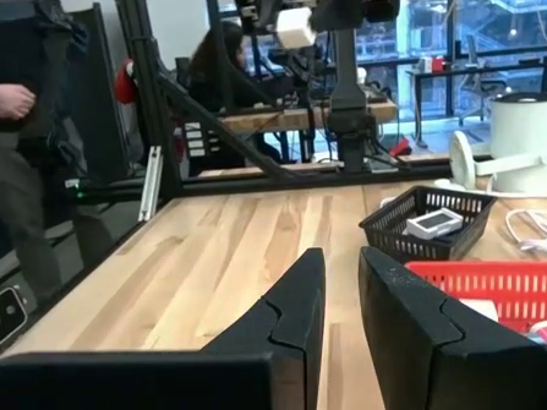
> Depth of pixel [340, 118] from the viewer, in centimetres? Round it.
71 centimetres from the camera.
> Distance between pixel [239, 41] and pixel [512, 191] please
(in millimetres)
That's roughly 1785 millimetres.
